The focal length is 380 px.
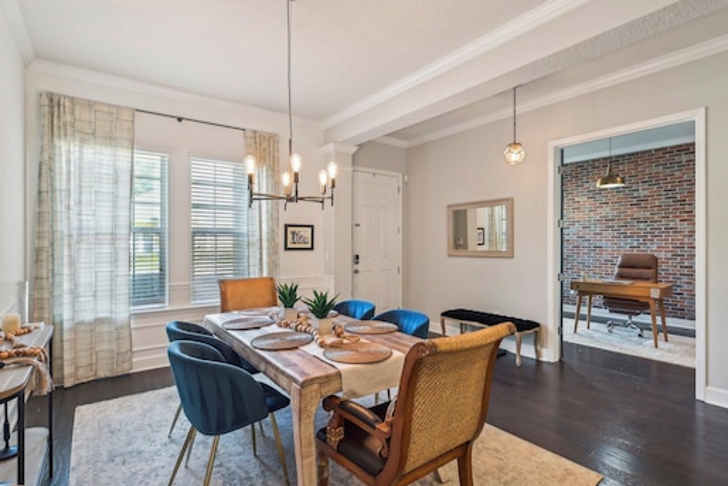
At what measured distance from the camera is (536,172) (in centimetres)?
440

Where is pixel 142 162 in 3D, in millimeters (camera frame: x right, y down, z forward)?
(-2332, -849, 4075)

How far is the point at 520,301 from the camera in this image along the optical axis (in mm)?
4581

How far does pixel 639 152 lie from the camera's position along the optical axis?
20.7 ft

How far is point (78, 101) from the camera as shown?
3.68m

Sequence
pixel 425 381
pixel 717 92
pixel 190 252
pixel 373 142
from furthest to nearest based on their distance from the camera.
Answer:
pixel 373 142 > pixel 190 252 > pixel 717 92 > pixel 425 381

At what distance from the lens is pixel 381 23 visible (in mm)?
2876

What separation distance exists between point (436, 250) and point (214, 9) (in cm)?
408

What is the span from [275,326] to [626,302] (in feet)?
16.8

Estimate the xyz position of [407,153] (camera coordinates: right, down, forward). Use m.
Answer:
(0.71, -1.44, 6.14)

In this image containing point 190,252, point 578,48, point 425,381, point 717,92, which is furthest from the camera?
point 190,252

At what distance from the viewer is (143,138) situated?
4065mm

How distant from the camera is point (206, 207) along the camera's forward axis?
4.41m

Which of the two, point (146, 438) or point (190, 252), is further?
point (190, 252)

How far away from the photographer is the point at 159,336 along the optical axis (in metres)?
4.16

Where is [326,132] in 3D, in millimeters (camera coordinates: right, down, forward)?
(-505, -1512, 5246)

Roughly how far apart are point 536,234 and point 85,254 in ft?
15.5

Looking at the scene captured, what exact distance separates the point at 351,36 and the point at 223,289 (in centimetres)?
257

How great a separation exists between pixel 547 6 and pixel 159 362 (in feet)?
15.7

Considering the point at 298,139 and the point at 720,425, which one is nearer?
the point at 720,425

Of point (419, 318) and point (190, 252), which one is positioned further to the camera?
point (190, 252)

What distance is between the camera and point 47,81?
359 cm

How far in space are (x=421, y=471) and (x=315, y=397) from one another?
1.80 ft
